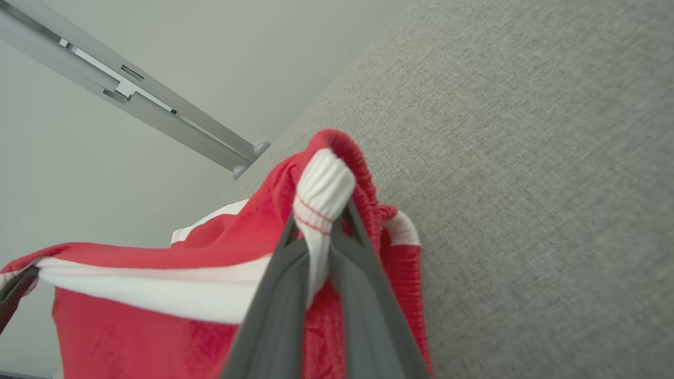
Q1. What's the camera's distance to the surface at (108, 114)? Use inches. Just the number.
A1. 20.2

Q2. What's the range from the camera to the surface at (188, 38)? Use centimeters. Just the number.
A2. 47.3

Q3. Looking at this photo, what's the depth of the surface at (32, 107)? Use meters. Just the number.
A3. 0.471

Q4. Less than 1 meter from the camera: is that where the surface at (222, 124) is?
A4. Yes.

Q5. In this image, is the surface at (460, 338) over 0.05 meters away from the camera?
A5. Yes.

